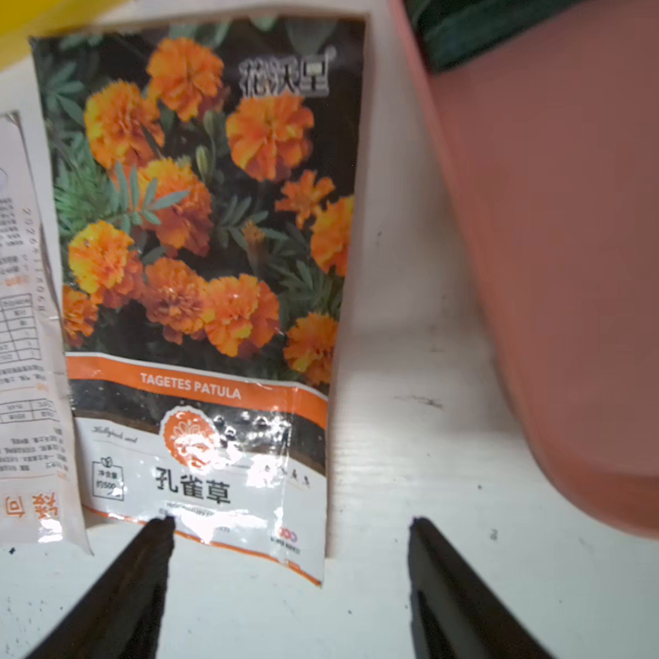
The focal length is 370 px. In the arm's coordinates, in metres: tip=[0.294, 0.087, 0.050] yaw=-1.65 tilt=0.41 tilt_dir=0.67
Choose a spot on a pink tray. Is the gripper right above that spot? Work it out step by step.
Pink tray: pixel (621, 135)
Where the gripper would land: (316, 461)
Error right in the picture ≈ 0.073 m
Error up in the picture ≈ 0.094 m
Picture right, in the arm's axes = (cos(yaw), sin(yaw)) = (cos(-1.65), sin(-1.65)) = (-0.079, -0.997)
Picture up, in the arm's axes = (-sin(yaw), cos(yaw)) = (0.997, -0.079)
Move = error right × picture right + error up × picture up = 0.073 × (-0.079, -0.997) + 0.094 × (0.997, -0.079) = (0.088, -0.080) m
New position = tip + move = (0.294, 0.087) + (0.088, -0.080) = (0.382, 0.007) m
Distance to move = √(0.088² + (-0.080)²) = 0.119 m
Lined up (within 0.02 m)? 0.119 ≥ 0.02, so no
